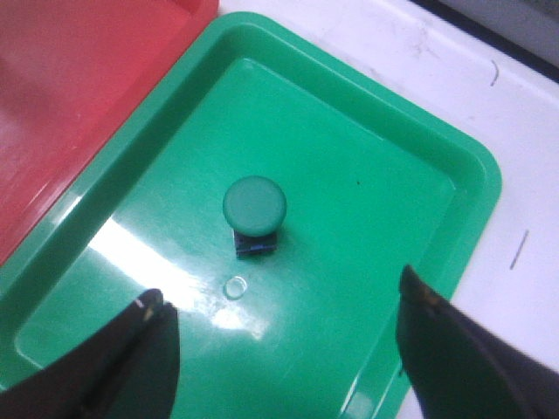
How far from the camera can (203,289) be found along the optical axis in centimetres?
30.7

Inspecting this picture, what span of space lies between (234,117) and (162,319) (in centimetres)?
26.8

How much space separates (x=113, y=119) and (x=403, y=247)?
0.236 m

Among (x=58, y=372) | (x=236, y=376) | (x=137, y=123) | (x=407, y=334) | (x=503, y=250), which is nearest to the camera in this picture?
(x=58, y=372)

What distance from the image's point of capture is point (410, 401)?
0.298 meters

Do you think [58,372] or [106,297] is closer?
[58,372]

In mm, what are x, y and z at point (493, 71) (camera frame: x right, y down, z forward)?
(197, -117, 397)

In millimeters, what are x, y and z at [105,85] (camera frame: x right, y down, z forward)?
(-138, -92, 348)

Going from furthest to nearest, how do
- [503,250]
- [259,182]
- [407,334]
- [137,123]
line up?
[503,250] → [137,123] → [259,182] → [407,334]

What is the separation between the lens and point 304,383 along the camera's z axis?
0.295 meters

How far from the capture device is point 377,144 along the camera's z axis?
360mm

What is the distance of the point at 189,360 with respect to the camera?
0.291 meters

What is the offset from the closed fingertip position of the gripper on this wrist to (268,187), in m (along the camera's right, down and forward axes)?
(-0.008, -0.039, 0.139)

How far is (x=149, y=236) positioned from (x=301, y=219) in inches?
4.47

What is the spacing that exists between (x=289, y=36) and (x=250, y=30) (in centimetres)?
3.2

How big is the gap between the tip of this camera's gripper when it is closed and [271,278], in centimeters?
20.0

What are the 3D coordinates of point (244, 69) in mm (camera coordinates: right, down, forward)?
(-28, -111, 369)

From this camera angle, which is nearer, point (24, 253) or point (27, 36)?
point (24, 253)

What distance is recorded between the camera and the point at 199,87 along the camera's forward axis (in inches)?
13.65

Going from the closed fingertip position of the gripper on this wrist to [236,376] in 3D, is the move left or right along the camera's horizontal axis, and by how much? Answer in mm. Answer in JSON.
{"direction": "left", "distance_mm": 30}

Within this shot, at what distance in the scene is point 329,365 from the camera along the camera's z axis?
30.0cm

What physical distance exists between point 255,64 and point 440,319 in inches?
12.55

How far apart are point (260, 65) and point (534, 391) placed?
0.342 m

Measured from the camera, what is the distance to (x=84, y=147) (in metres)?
0.302

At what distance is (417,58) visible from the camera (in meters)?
0.393

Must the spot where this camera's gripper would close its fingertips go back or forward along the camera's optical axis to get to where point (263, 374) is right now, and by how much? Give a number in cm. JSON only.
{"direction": "forward", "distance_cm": 17.7}

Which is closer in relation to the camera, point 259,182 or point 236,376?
point 259,182
